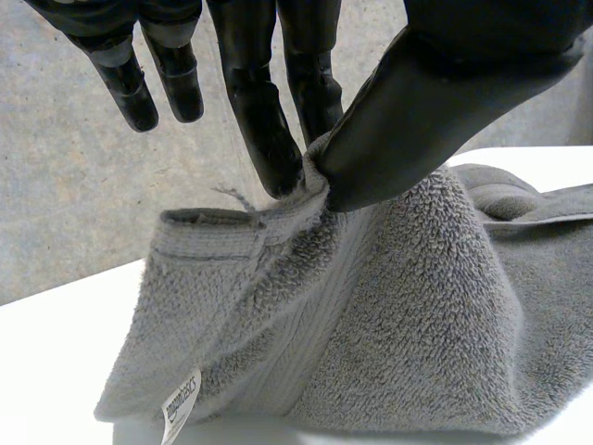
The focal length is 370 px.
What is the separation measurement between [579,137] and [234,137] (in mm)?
1176

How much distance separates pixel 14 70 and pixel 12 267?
0.996 feet

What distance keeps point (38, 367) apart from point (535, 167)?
0.911 meters

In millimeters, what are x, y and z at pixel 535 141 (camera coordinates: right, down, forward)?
(724, -257, 1099)

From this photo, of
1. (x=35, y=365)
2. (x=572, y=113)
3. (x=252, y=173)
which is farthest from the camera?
(x=572, y=113)

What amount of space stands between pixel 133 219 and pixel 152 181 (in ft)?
0.247

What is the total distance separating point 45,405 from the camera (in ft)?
1.142

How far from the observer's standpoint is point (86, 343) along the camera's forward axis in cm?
43.1

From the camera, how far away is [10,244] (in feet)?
1.882

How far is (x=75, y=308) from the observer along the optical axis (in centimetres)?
52.3

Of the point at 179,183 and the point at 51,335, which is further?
the point at 179,183

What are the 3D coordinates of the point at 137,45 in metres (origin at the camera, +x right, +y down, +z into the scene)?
(-0.266, -0.300, 0.601)

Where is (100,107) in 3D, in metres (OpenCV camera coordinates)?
(-0.324, -0.195, 0.594)

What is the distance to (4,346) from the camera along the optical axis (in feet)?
1.517

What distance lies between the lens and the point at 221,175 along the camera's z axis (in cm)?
70.1

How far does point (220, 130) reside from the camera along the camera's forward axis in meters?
0.685

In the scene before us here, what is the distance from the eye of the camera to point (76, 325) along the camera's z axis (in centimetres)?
47.4

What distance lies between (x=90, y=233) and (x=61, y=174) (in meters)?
0.105

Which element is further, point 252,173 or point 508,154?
point 508,154

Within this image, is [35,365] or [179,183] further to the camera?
[179,183]

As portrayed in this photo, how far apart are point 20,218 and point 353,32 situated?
28.08 inches

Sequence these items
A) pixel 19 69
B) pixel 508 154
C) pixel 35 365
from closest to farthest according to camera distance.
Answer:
pixel 35 365, pixel 19 69, pixel 508 154

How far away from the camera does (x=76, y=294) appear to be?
56.9cm
